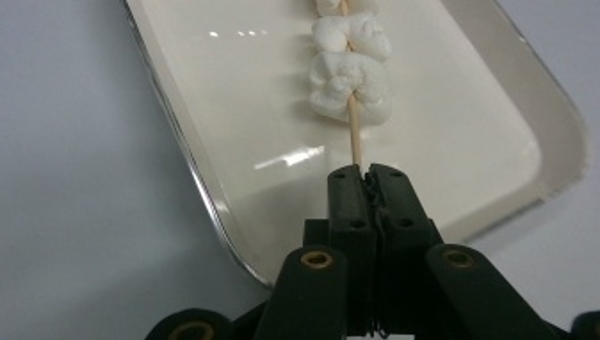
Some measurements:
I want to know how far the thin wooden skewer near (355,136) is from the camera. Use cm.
12.5 cm.
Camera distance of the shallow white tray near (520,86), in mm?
The depth is 165 mm.
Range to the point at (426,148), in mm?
The depth is 148 mm.
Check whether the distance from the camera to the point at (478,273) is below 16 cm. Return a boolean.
true
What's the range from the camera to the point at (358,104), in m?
0.128 m from the camera.
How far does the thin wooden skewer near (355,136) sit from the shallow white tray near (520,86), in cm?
Straight line: 9.2 cm.
